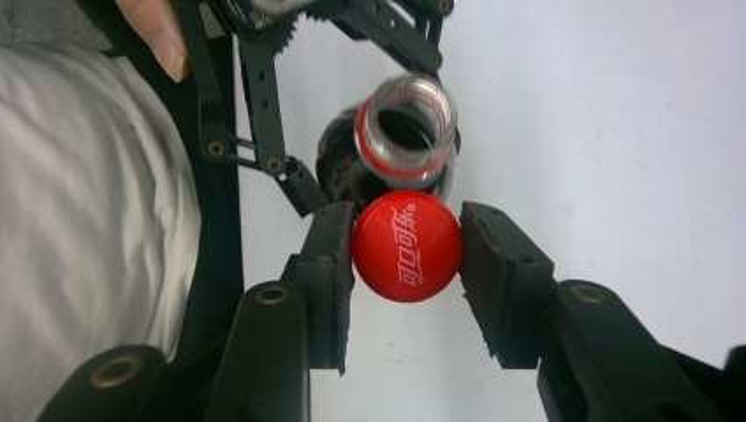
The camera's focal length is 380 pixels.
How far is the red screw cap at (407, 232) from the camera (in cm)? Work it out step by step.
Actual span ≈ 3.0 cm
Edges: (407, 190), (407, 301)
Span in the image = 301 - 190 = 111 px
Depth = focal length · actual span / span in the image = 380 · 3.0 / 111 = 10.3 cm
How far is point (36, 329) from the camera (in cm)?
24.1
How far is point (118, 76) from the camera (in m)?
0.341
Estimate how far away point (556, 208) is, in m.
0.327
